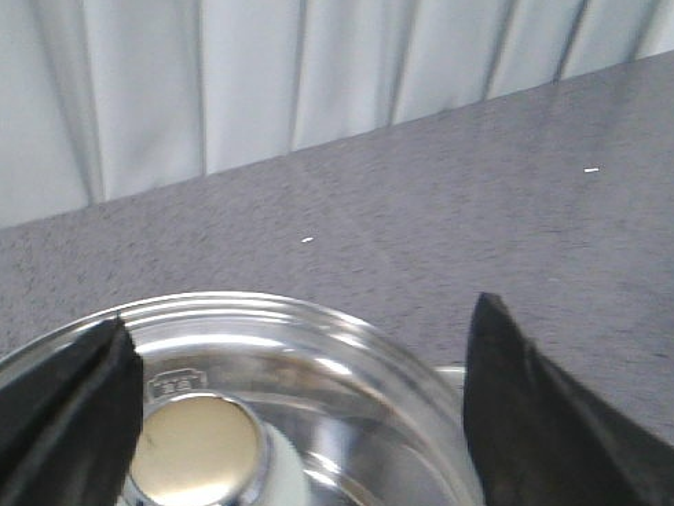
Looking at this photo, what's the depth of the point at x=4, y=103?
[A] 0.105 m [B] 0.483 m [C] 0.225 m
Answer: B
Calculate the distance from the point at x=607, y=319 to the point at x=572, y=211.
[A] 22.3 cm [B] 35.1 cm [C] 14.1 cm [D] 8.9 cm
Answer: C
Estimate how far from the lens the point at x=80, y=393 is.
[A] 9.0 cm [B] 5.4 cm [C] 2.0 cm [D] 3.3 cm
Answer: A
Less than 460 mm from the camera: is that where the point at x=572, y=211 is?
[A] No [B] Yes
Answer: A
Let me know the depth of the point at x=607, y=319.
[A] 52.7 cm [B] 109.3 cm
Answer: A
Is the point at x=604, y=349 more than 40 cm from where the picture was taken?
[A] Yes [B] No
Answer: A
